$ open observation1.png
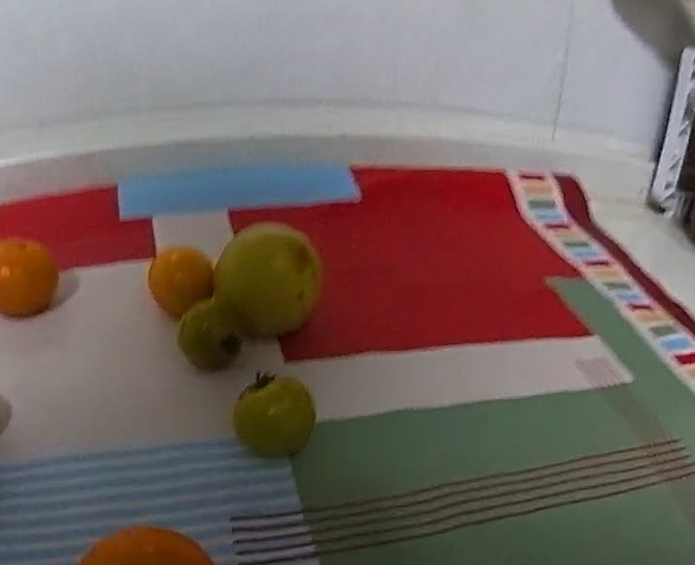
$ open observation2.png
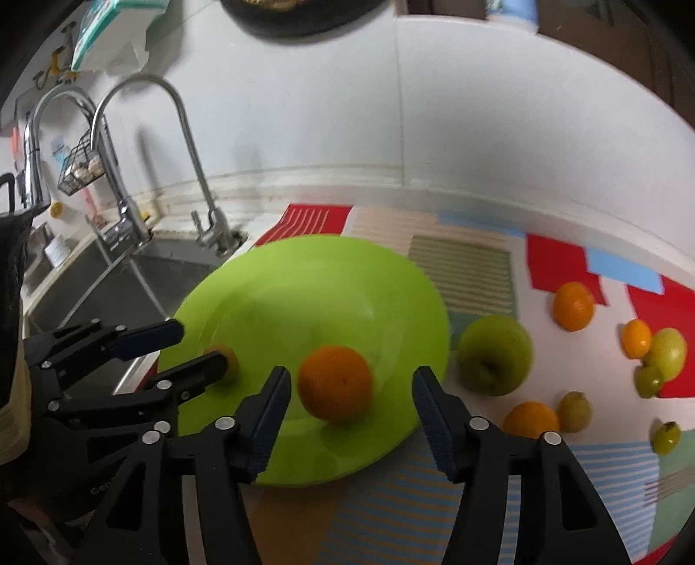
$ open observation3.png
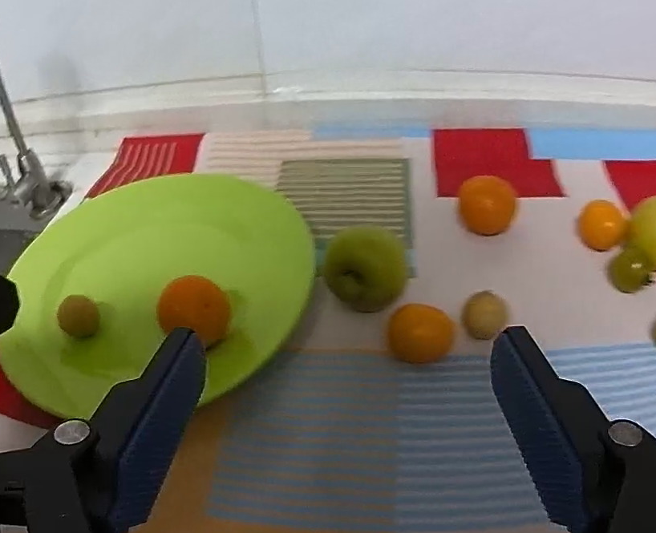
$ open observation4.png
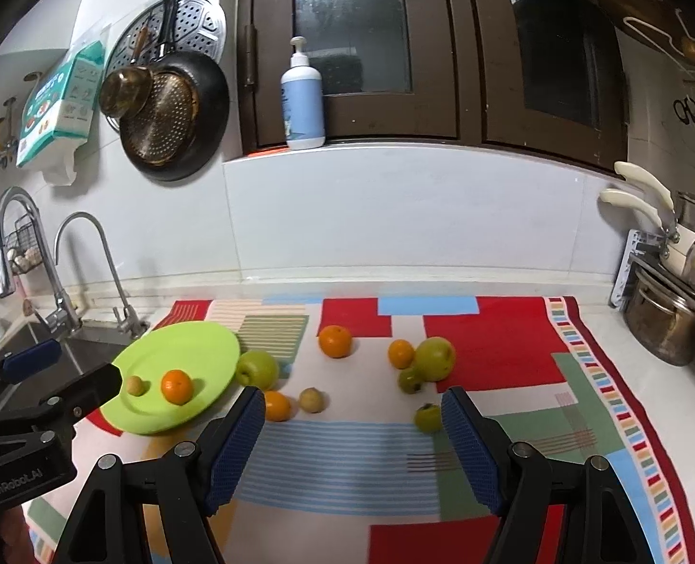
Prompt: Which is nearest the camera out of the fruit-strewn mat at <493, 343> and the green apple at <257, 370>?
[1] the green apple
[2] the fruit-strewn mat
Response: 1

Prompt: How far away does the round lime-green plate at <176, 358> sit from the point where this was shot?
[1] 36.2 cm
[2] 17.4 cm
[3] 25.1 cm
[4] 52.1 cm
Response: 1

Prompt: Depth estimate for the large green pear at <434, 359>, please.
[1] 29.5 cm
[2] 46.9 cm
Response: 1

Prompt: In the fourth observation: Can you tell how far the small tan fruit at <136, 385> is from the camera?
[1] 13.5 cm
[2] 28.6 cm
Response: 2

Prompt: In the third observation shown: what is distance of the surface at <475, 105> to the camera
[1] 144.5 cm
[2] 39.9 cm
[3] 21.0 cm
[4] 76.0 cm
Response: 2

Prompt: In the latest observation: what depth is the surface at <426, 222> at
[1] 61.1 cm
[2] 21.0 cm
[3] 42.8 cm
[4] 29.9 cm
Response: 3

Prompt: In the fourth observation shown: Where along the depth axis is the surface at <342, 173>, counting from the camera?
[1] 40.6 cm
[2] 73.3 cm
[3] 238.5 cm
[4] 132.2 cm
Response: 1

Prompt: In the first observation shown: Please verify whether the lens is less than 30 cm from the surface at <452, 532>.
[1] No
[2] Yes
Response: 2

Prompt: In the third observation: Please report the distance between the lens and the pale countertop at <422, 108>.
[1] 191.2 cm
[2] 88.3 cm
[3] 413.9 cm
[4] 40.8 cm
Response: 4

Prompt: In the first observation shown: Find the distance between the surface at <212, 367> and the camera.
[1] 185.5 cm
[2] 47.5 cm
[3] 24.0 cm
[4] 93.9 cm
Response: 3

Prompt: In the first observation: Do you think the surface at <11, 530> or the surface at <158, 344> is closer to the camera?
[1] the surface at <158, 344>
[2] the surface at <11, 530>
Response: 2

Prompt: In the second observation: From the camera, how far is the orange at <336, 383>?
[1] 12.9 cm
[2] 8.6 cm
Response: 1

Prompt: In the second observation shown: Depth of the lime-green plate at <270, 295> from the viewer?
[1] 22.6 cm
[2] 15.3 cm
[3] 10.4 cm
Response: 1

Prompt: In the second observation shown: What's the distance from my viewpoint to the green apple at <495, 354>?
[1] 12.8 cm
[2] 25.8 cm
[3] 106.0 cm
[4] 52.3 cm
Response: 1

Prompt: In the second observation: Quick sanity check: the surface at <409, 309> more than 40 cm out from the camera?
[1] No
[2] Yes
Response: 1

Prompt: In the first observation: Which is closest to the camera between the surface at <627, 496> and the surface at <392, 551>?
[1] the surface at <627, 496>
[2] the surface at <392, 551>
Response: 2

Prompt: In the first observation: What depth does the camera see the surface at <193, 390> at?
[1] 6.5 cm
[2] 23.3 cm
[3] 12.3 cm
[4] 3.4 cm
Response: 2

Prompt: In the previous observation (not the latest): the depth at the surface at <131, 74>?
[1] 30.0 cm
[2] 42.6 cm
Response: 2

